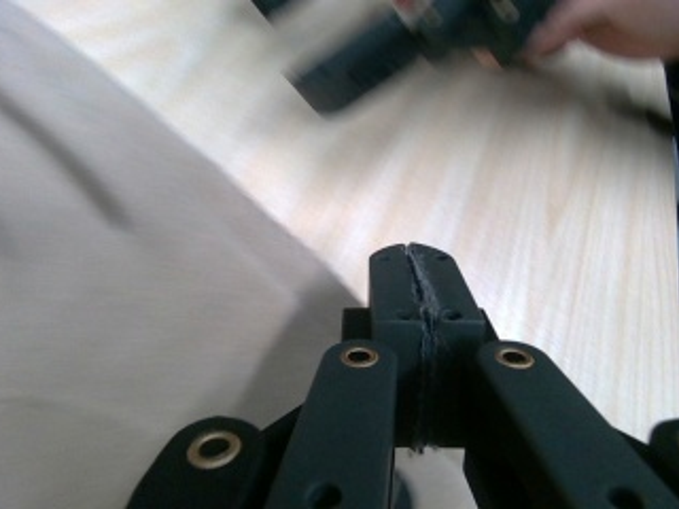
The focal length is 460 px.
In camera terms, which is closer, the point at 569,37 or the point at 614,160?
the point at 569,37

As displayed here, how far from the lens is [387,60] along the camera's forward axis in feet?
0.49

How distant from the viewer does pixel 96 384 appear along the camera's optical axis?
12.2 cm

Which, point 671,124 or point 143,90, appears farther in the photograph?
point 671,124

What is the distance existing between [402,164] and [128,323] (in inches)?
4.72

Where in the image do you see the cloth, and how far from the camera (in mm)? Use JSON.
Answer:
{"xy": [77, 319], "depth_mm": 128}

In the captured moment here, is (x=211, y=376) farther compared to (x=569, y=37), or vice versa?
(x=569, y=37)

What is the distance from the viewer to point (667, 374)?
0.18 meters

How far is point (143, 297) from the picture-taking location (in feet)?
0.45

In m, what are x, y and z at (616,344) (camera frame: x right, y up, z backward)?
(0.112, -0.037, -0.179)

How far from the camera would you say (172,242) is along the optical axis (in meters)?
0.15

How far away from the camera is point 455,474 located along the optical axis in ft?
0.41

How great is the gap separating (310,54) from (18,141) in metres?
0.12

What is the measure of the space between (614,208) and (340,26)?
0.536 feet

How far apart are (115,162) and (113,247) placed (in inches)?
1.26

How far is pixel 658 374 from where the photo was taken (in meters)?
0.18

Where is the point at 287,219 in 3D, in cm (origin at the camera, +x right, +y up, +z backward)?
(-1.8, 1.2, -16.4)

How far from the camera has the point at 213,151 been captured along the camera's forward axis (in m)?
0.17
